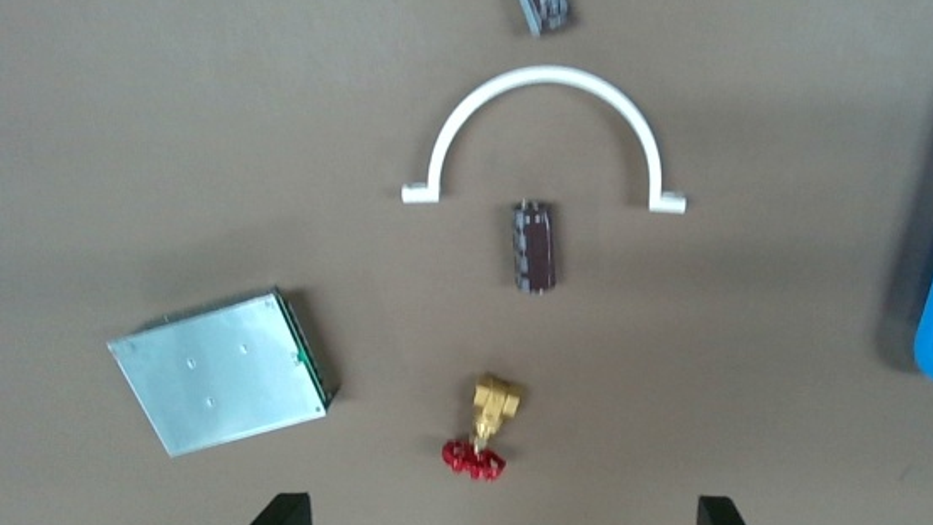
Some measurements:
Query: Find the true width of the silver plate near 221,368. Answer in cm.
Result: 13.4 centimetres, roughly.
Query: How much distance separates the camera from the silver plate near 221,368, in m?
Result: 0.472 metres from the camera.
